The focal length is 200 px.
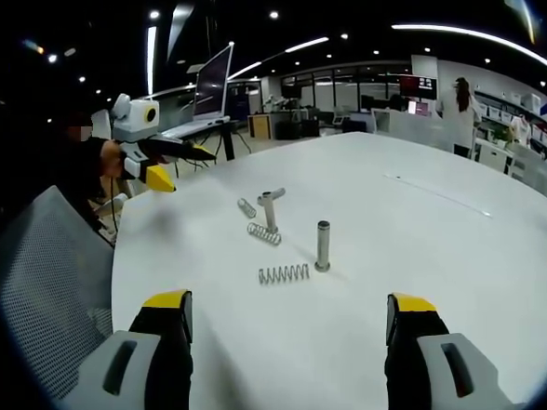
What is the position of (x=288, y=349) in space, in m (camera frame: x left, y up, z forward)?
(-0.010, -0.115, 0.127)

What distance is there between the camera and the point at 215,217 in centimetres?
32.9

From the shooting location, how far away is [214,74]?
1.780 feet

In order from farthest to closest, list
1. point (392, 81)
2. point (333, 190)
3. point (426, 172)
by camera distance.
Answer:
point (392, 81) > point (426, 172) > point (333, 190)

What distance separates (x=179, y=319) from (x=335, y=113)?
5858 mm

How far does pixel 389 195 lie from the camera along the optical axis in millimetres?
328

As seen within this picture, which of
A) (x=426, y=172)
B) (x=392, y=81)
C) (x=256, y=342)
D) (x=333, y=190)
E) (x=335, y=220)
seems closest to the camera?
(x=256, y=342)

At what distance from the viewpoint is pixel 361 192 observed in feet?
1.150

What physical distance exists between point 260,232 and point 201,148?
19.4 centimetres

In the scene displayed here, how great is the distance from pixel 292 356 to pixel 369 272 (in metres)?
0.119

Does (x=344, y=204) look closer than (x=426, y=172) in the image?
Yes

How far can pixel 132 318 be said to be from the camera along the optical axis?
15.1 cm

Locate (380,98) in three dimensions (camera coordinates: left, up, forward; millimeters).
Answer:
(-3037, 3136, 4466)

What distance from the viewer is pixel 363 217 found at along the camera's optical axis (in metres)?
0.278

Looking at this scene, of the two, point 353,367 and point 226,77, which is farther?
point 226,77

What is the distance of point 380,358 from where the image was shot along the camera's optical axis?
0.102 meters

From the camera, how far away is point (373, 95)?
15.007ft

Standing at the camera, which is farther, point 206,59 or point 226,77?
point 206,59

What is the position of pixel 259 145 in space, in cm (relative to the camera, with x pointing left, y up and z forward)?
(34.7, 139.4, 446.8)

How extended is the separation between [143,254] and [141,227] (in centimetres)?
9.9

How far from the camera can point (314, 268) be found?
0.205 meters

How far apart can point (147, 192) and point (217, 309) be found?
19.20 inches

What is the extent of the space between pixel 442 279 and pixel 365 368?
0.446ft
